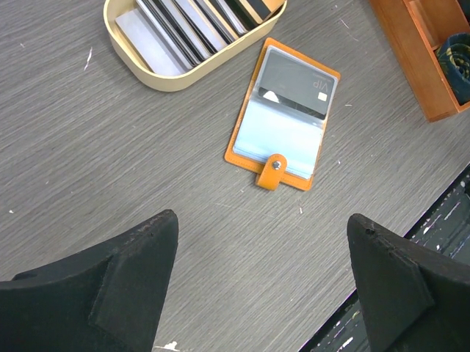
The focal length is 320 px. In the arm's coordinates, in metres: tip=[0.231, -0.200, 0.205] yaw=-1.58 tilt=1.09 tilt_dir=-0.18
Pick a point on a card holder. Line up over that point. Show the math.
Card holder: at (272, 171)
Going straight down, the gripper lands at: (205, 228)
Error right in the image: about 0.063 m
Error up in the image: about 0.059 m
Image right, in the arm's axes = (cos(yaw), sin(yaw)) = (cos(-1.58), sin(-1.58)) = (-0.009, -1.000)
Image up, in the arm's axes = (-sin(yaw), cos(yaw)) = (1.000, -0.009)
Move = error right * image right + error up * image up = 0.063 * (-0.009, -1.000) + 0.059 * (1.000, -0.009) = (0.058, -0.064) m
New position = tip + move = (0.231, -0.200) + (0.058, -0.064) = (0.289, -0.264) m
Length of the move = sqrt(0.058^2 + (-0.064)^2) = 0.086 m
Lined up already (within 0.02 m)? 0.086 >= 0.02, so no
